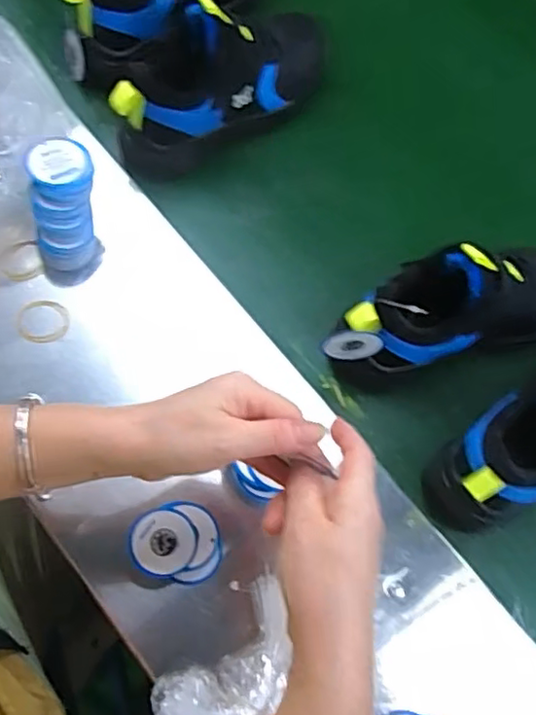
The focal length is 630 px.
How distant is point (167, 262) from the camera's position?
0.755 metres

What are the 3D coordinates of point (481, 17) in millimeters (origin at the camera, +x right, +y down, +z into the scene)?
(240, -387, 783)

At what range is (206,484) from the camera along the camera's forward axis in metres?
0.549

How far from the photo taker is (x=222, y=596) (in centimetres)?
75.6

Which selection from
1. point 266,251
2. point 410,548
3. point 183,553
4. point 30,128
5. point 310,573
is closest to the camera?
point 310,573

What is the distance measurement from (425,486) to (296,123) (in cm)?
39.8

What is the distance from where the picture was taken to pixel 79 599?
804 millimetres

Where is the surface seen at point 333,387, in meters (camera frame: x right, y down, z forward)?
(0.055, 0.031, 0.566)

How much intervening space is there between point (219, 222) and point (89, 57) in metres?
0.216

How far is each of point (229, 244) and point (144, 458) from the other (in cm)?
30.8

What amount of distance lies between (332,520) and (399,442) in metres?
0.239

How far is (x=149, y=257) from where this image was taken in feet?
2.458

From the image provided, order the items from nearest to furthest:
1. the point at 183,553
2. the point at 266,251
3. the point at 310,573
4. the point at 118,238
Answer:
1. the point at 310,573
2. the point at 183,553
3. the point at 266,251
4. the point at 118,238

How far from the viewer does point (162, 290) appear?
0.765 meters

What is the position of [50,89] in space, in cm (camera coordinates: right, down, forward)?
(-18.7, -22.3, 53.7)

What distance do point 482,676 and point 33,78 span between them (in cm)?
67.6

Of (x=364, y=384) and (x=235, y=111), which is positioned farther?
(x=235, y=111)

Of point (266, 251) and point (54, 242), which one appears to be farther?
point (266, 251)

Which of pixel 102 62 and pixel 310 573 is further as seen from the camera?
pixel 102 62

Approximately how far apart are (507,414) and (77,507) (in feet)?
1.188

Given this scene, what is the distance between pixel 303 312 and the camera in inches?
24.06

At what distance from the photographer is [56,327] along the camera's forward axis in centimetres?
52.2

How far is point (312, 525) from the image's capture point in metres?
0.335
